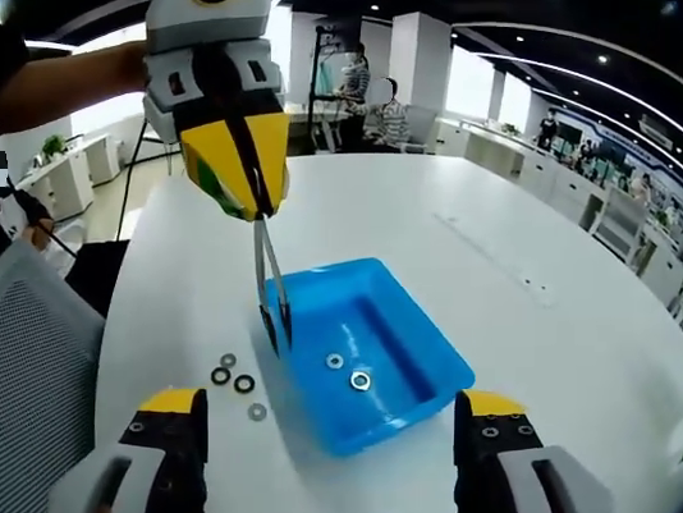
- Estimate, in the real 3D scene, the distance from point (187, 303) to point (322, 95). I need it in inches. Just the number.
= 73.2
- Between point (423, 275) and point (322, 95), which is nearer the lens?
= point (423, 275)
- Now determine: point (279, 163) or point (187, 303), which is farther from the camera?
= point (187, 303)
- distance from camera to point (146, 97) (inches)? Just the number.
= 3.7
- Okay, point (191, 126) versus point (406, 94): which one's closer to the camera?
= point (191, 126)
